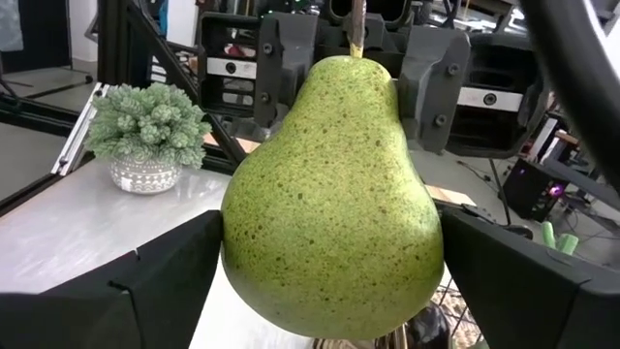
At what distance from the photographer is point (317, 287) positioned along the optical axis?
86 mm

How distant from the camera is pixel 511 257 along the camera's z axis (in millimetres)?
74

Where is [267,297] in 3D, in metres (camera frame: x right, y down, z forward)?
(-0.012, 0.037, 0.093)

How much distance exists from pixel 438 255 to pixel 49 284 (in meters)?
0.337

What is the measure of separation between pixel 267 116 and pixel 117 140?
304mm

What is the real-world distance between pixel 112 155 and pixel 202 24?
282mm

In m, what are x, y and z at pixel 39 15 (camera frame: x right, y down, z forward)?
(-2.391, -1.400, 2.795)

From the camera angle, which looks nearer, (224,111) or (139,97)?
(224,111)

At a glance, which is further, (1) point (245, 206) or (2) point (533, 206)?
(2) point (533, 206)

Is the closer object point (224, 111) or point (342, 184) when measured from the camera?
point (342, 184)

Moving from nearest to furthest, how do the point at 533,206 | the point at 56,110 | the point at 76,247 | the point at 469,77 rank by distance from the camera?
the point at 469,77, the point at 76,247, the point at 56,110, the point at 533,206

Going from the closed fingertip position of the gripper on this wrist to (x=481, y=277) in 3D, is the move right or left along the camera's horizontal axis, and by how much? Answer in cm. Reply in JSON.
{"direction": "right", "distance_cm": 3.7}

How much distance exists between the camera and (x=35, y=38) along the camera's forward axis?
9.242 ft

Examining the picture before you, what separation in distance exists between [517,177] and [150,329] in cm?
358.1

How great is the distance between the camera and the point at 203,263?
0.090 m

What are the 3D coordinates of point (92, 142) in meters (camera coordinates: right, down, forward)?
(-0.258, -0.035, 0.377)

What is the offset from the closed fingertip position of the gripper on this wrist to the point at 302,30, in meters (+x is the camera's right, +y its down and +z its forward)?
(-0.013, -0.085, 0.039)

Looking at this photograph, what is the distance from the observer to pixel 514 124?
0.165 metres

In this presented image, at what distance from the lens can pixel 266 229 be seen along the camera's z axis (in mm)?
90

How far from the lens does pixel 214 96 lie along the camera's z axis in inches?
7.47

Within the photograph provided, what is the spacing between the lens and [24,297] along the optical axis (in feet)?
0.131

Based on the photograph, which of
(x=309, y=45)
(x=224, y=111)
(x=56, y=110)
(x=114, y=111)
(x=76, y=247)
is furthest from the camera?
(x=56, y=110)

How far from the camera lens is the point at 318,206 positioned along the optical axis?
0.088m

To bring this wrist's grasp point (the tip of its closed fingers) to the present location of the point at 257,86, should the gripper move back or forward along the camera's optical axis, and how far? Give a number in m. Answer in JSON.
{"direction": "forward", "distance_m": 0.051}

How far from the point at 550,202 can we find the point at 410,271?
347.0 cm

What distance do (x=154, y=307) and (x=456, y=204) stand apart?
697mm

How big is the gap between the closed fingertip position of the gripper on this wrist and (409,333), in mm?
213
